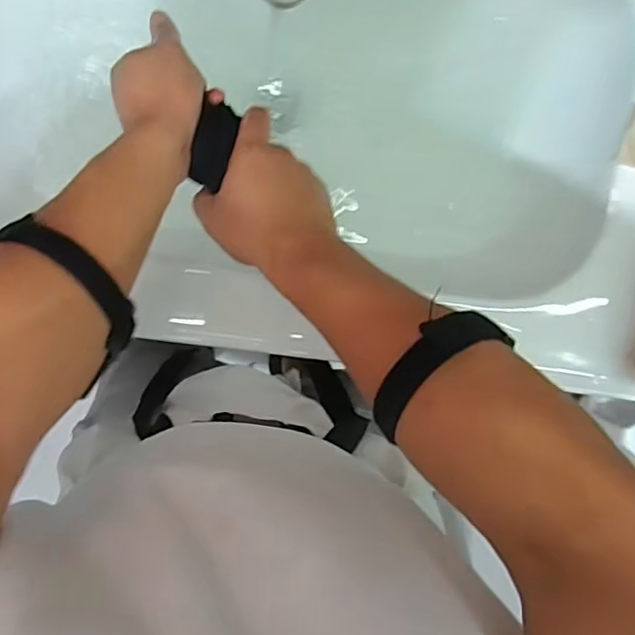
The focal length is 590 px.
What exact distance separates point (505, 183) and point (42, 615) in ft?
1.78

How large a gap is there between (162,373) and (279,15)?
1.263 feet

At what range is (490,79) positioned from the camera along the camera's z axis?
58.9cm

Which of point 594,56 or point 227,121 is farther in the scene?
point 594,56

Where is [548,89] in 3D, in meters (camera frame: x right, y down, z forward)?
(0.207, -0.213, 0.578)

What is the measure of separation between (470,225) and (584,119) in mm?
132

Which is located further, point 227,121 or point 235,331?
point 235,331

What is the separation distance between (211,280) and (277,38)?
30.0cm

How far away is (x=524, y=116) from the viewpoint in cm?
59.0

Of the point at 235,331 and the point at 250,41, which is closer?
the point at 250,41

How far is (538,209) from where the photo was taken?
59.7 centimetres

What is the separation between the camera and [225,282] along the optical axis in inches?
29.48

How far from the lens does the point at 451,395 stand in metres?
0.30

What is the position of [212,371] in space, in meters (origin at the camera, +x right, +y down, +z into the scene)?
(-0.100, 0.048, 0.528)

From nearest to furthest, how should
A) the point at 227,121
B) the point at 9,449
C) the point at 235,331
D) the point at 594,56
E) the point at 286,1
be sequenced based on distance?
the point at 9,449, the point at 286,1, the point at 227,121, the point at 594,56, the point at 235,331

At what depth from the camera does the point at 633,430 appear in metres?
1.11

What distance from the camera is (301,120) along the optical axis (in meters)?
0.61

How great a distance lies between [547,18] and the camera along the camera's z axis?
0.56m

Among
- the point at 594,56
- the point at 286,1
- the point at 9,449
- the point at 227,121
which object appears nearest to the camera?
the point at 9,449

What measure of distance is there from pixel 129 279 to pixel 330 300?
127 millimetres

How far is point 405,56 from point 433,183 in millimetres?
127

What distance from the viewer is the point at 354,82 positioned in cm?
60.4

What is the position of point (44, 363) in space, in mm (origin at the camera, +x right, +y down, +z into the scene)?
(-140, 23, 281)
